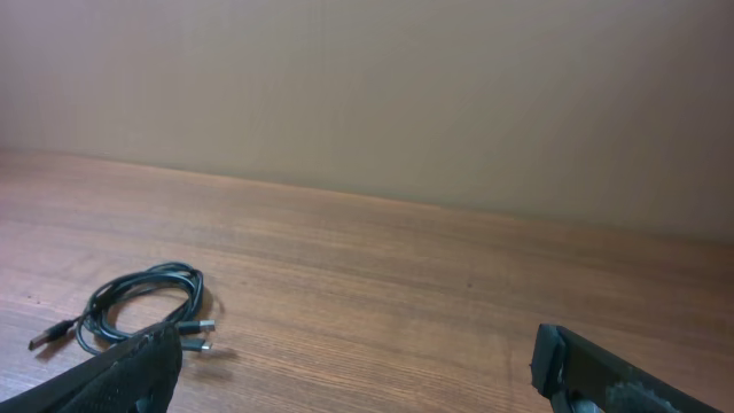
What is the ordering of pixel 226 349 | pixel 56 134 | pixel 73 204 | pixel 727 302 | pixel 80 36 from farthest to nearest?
pixel 56 134
pixel 80 36
pixel 73 204
pixel 727 302
pixel 226 349

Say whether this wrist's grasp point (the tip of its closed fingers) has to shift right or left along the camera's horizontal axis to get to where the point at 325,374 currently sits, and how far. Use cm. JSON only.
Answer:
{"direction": "left", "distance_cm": 3.2}

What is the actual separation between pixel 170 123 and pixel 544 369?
741 millimetres

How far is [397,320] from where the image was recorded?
0.372m

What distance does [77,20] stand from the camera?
0.630 metres

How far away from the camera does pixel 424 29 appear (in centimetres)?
53.0

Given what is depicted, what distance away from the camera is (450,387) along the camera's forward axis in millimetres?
304

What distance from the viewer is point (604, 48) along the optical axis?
1.625 ft

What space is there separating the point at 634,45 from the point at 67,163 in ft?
3.169

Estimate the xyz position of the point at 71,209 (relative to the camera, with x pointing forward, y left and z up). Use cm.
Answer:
(54.7, 43.4, -0.6)

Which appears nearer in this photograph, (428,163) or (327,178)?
(428,163)

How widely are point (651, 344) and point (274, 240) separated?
0.433 metres

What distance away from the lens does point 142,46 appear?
62.9cm

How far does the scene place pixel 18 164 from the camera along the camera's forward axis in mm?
691

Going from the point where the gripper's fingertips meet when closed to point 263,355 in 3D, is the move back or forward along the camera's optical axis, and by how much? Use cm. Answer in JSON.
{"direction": "forward", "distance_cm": 22.9}

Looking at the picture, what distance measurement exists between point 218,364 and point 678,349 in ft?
1.406

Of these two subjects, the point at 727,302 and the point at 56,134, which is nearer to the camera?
the point at 727,302

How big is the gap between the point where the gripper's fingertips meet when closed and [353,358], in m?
0.251

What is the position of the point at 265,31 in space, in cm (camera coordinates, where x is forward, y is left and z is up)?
(57.7, 15.3, 27.1)

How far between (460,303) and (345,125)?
1.148 ft

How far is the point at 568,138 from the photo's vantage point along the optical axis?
21.85 inches

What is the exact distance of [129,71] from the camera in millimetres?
655

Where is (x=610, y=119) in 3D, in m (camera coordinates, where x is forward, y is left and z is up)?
(0.532, -0.356, 0.123)

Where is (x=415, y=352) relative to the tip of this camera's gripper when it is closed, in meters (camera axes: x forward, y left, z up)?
(0.241, -0.048, -0.099)

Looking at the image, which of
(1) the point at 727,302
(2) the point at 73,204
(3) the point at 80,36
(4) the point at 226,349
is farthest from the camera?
(3) the point at 80,36

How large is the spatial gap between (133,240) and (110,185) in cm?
22.0
